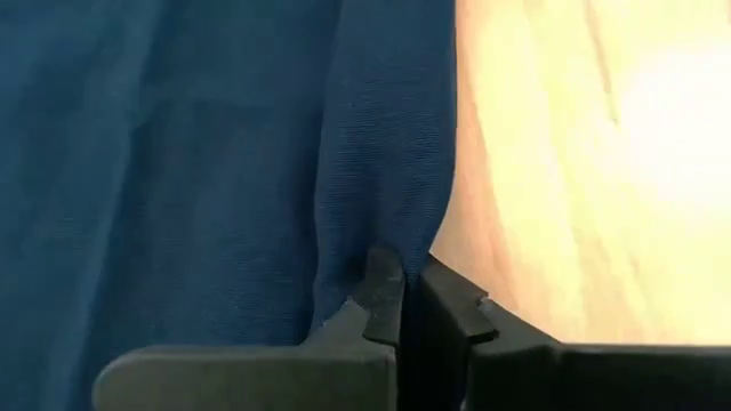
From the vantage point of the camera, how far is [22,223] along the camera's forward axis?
0.427ft

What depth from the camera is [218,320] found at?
117 millimetres

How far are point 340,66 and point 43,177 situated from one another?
0.385ft

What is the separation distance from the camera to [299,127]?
5.37 inches

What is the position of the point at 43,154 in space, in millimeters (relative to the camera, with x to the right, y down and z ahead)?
(-123, -21, 138)

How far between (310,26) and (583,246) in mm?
126

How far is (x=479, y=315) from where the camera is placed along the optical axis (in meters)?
0.07

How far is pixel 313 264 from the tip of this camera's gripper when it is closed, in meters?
0.03

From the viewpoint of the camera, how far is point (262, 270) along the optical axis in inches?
4.73

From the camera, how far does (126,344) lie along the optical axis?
0.389 feet

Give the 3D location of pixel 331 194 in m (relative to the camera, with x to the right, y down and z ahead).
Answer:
(-0.011, -0.005, 0.115)

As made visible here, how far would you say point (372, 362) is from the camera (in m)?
0.04

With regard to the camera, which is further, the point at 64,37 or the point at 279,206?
the point at 64,37

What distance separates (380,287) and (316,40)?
0.11m

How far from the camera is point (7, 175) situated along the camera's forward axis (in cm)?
13.5

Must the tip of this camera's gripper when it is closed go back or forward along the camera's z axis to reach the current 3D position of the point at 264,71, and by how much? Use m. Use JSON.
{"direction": "forward", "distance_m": 0.035}

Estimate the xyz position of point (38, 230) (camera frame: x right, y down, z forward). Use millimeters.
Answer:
(-117, 7, 130)

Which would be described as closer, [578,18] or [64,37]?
[578,18]

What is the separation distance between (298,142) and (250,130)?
0.76 inches

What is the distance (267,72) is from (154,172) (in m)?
0.06

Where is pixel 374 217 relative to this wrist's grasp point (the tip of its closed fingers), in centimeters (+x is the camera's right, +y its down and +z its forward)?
(-0.8, -1.7, 0.3)

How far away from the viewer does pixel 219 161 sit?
0.442 ft

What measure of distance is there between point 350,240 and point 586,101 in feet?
0.29

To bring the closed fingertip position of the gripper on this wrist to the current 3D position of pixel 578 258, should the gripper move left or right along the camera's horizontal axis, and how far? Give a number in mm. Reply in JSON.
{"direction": "right", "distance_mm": 49}

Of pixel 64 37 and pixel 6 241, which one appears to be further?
pixel 64 37
